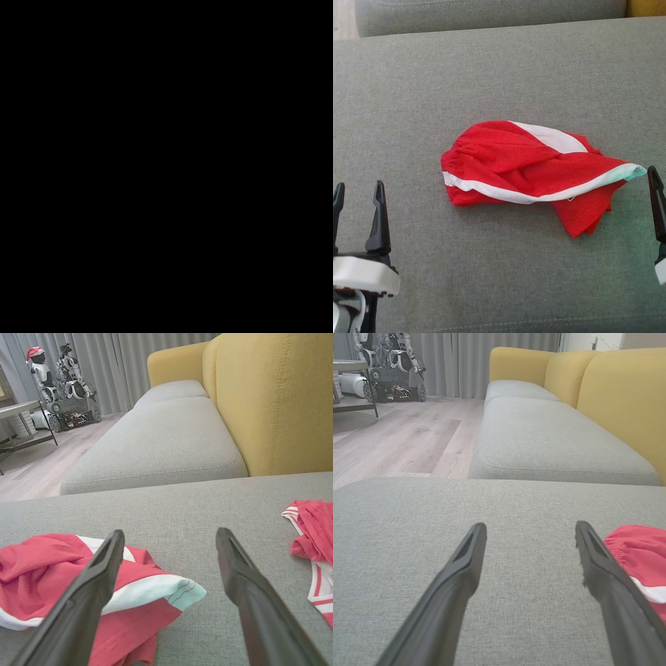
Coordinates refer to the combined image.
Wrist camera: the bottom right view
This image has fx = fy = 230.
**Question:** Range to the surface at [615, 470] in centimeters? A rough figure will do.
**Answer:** 60

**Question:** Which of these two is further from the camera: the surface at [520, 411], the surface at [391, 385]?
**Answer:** surface at [391, 385]

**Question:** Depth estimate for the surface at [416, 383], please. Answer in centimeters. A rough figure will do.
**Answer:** 303

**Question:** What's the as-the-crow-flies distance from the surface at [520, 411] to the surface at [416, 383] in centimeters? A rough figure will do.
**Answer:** 253

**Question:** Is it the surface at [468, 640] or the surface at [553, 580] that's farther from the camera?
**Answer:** surface at [553, 580]

